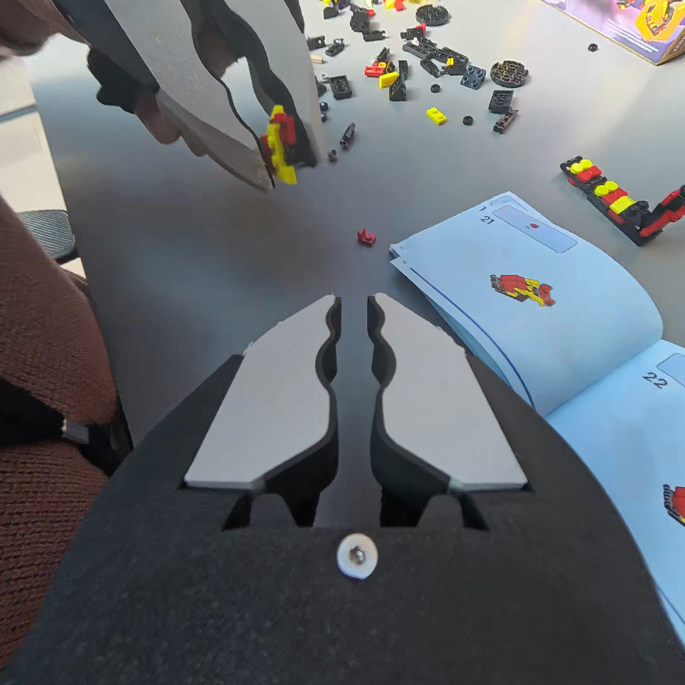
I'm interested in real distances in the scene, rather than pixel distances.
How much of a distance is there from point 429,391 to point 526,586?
1.64 inches

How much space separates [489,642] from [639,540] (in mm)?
165

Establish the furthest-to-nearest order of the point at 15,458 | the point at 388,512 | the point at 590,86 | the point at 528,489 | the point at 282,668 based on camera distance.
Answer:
the point at 590,86 > the point at 388,512 > the point at 15,458 > the point at 528,489 > the point at 282,668

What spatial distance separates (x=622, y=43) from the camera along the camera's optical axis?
280 millimetres

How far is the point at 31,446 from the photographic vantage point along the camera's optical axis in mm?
136

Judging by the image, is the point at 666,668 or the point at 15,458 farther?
the point at 15,458

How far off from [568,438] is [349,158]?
235 millimetres

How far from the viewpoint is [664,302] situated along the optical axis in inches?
7.62

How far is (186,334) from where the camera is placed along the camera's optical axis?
20.7cm

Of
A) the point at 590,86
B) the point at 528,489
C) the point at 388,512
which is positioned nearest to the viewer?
the point at 528,489

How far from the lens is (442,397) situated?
3.20 inches

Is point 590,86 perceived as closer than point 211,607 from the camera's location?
No

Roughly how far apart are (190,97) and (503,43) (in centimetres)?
32.3

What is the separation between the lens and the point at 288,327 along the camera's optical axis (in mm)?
106

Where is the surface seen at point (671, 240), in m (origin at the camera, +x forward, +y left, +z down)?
(0.208, -0.218, -0.068)

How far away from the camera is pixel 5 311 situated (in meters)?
0.132

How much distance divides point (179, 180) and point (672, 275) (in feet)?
1.132

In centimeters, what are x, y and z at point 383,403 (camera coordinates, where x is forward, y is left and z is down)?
(8.0, -1.0, 1.4)

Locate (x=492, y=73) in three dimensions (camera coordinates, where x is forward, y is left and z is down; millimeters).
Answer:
(273, -131, -236)

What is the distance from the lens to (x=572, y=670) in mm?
41

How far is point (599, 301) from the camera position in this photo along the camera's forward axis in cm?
17.5

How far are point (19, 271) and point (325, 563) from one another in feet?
0.575

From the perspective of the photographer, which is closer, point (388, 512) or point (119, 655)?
point (119, 655)
